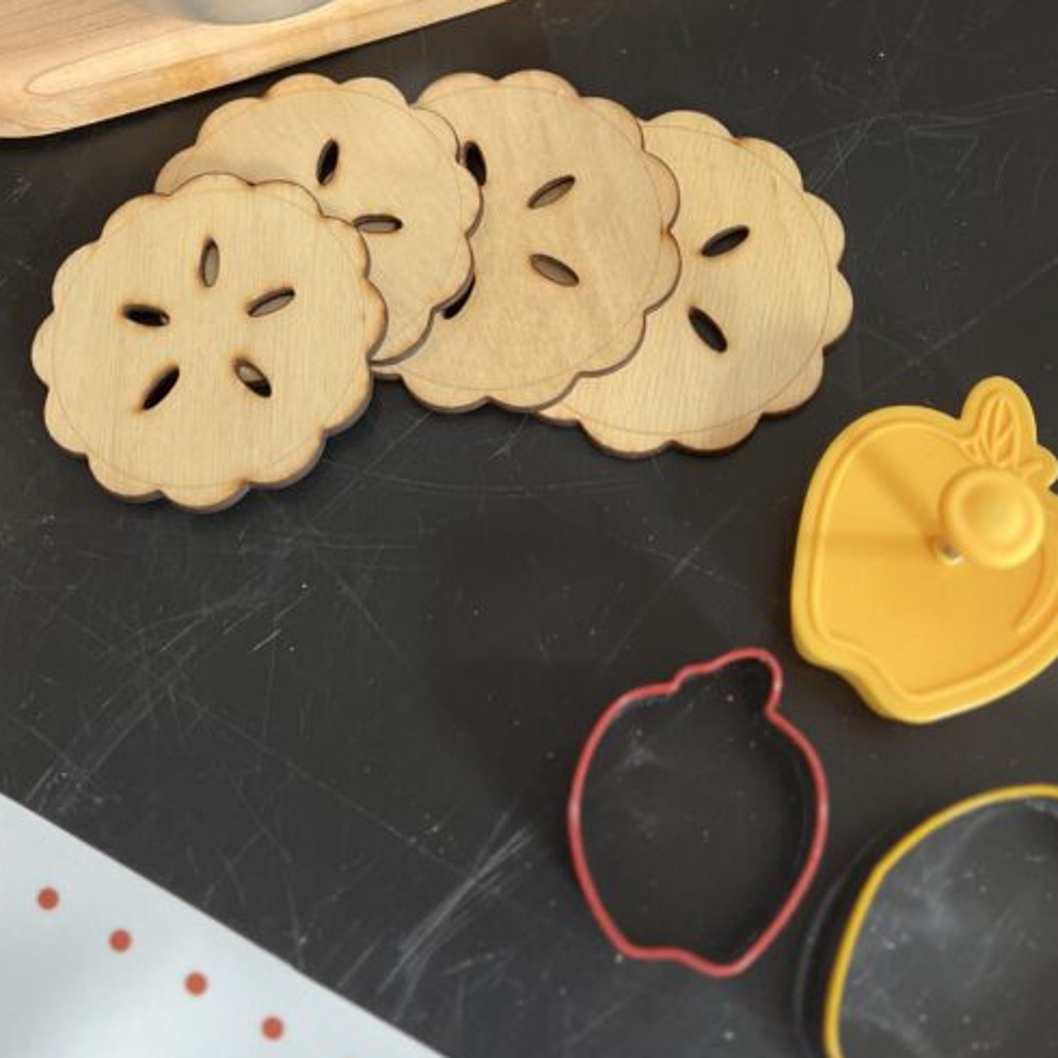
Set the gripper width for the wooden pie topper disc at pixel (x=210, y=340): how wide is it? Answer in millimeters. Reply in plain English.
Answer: The wooden pie topper disc at pixel (x=210, y=340) has a width of 68 millimeters.
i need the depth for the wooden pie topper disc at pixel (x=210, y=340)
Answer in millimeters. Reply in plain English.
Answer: The distance from the camera to the wooden pie topper disc at pixel (x=210, y=340) is 553 millimeters.
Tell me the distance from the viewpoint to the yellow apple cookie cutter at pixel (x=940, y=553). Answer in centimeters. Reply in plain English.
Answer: The camera is separated from the yellow apple cookie cutter at pixel (x=940, y=553) by 53.8 centimeters.
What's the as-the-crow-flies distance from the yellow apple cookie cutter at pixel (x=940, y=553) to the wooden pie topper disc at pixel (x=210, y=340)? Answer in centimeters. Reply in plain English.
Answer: Measured point to point, the yellow apple cookie cutter at pixel (x=940, y=553) and the wooden pie topper disc at pixel (x=210, y=340) are 14.1 centimeters apart.
